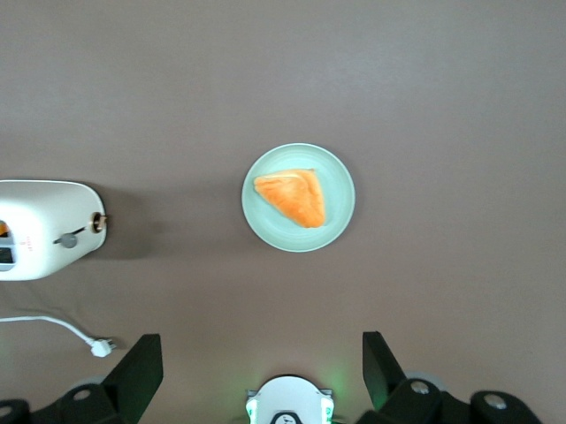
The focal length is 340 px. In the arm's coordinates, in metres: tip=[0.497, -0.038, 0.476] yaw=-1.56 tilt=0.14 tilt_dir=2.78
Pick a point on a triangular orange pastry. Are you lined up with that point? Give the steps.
Triangular orange pastry: at (292, 190)
Where the gripper would land: (295, 177)
Gap right in the image: about -0.006 m
Gap up in the image: about -0.022 m
Image right, in the arm's axes = (cos(yaw), sin(yaw)) = (cos(-1.56), sin(-1.56)) = (0.011, -1.000)
Image up, in the arm's axes = (-sin(yaw), cos(yaw)) = (1.000, 0.011)
Move = gap right * image right + gap up * image up = -0.006 * (0.011, -1.000) + (-0.022) * (1.000, 0.011) = (-0.022, 0.006) m
New position = tip + move = (0.497, -0.038) + (-0.022, 0.006) = (0.475, -0.032) m
Distance to move = sqrt((-0.022)^2 + 0.006^2) = 0.023 m
Lined up (within 0.02 m)? 0.023 >= 0.02, so no
